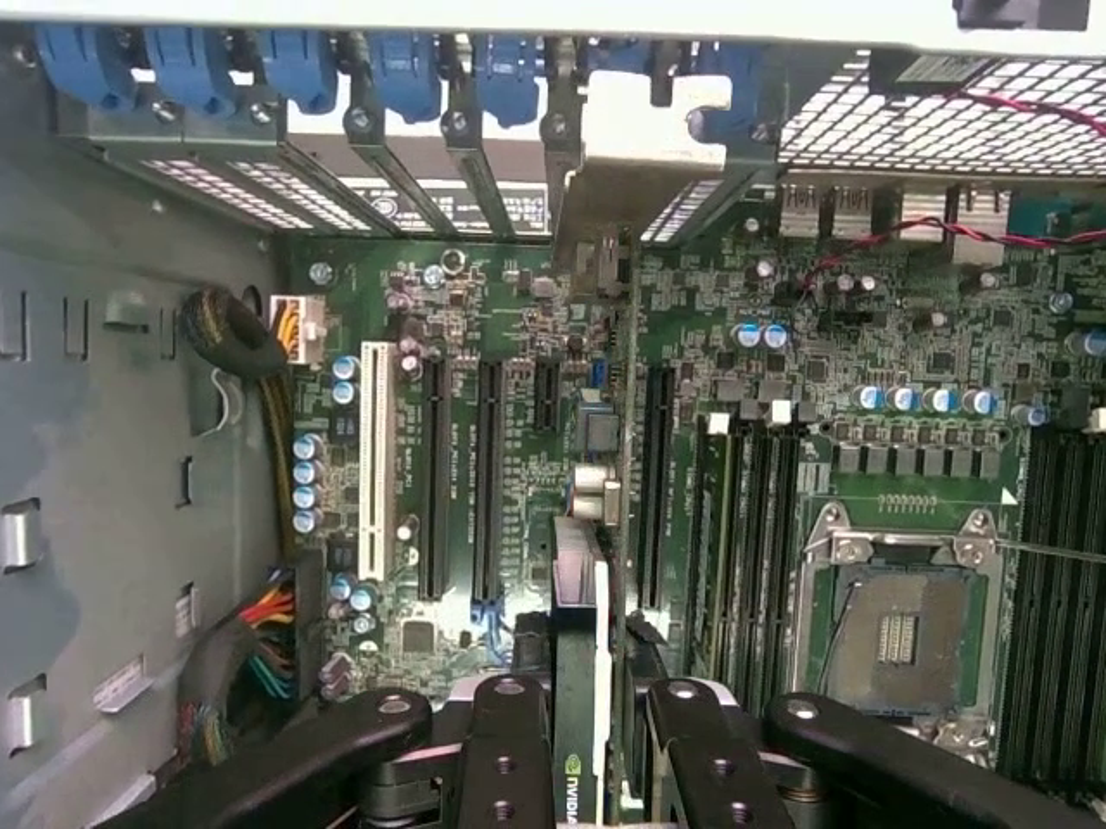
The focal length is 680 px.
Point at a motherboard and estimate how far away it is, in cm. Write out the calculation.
Position in the image: (826, 427)
Edge pixels: (304, 442), (1023, 506)
Apparent size = sqrt((1023 - 304)^2 + (506 - 442)^2) = 722 px
Real size ≈ 27.0 cm
Depth = focal length * real size / apparent size = 680 * 27.0 / 722 = 25.4 cm
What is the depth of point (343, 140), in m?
0.147
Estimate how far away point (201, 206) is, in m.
0.199
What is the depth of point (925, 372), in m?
0.250
